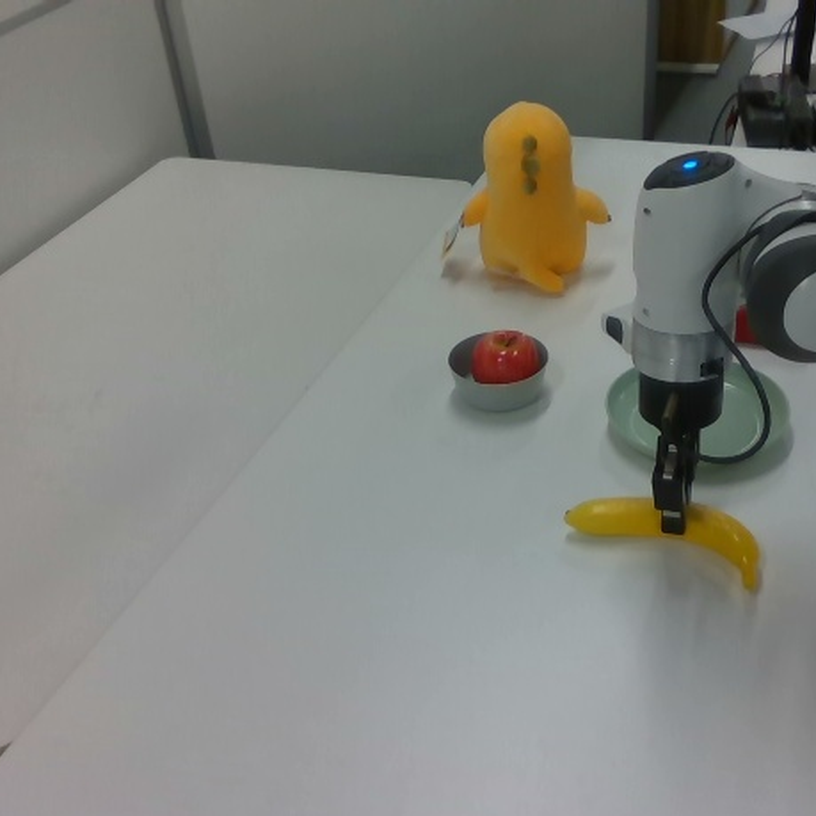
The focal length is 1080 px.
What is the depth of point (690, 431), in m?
0.956
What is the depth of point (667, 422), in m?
0.955
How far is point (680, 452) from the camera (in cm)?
96.4
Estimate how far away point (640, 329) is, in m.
0.923
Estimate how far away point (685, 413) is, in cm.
94.6
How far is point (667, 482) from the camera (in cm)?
95.5
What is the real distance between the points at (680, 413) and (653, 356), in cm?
6.1
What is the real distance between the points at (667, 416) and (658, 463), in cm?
6.3
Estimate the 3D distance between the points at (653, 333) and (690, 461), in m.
0.143
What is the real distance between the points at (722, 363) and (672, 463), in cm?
10.1
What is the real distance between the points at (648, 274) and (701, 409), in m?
0.136
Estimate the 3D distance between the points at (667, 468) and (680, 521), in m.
0.089
